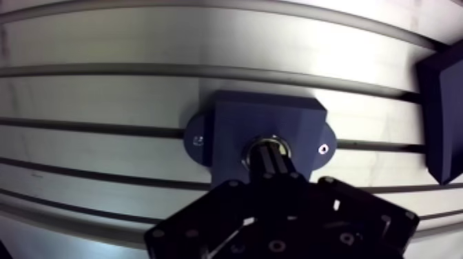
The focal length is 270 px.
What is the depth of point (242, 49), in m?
0.174
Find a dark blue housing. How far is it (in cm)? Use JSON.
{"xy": [231, 127], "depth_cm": 17.3}
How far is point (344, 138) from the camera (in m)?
0.203
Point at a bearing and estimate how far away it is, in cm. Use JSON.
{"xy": [253, 146], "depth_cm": 17.6}
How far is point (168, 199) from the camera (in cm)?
23.3
